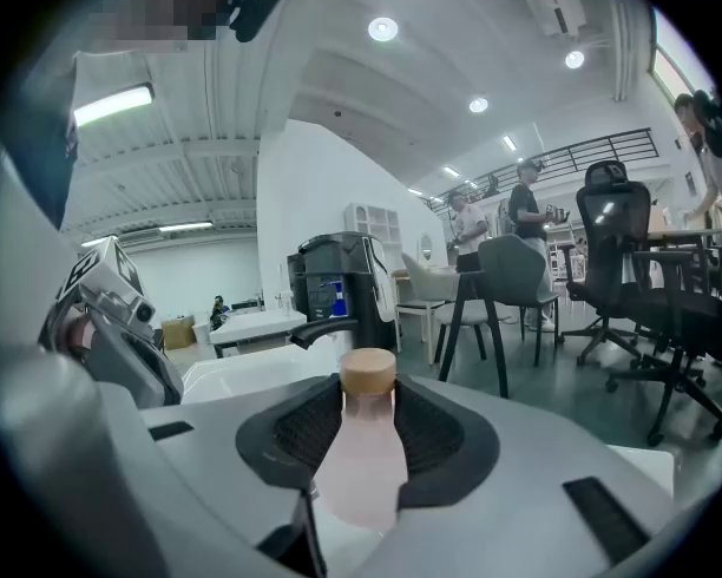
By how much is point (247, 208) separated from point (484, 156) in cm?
693.4

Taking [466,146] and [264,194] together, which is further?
[466,146]

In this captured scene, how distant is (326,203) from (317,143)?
1.202 m

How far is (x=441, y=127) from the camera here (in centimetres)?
406.2

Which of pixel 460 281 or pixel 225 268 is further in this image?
pixel 225 268

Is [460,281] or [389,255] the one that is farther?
[389,255]

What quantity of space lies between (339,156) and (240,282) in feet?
11.658

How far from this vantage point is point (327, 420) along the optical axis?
0.086 metres

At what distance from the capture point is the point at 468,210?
69.26 inches

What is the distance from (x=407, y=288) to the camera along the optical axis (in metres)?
1.602

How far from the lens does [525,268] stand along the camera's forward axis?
2.444ft

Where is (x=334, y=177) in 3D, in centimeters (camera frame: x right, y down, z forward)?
(-45.6, -186.2, 266.9)

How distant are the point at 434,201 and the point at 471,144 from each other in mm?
2396

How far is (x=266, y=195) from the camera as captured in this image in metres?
1.479

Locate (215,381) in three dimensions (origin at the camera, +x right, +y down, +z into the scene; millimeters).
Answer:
(-321, 203, 304)

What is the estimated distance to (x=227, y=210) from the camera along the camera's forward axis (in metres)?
2.918

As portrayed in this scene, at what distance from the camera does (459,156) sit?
4.803 meters
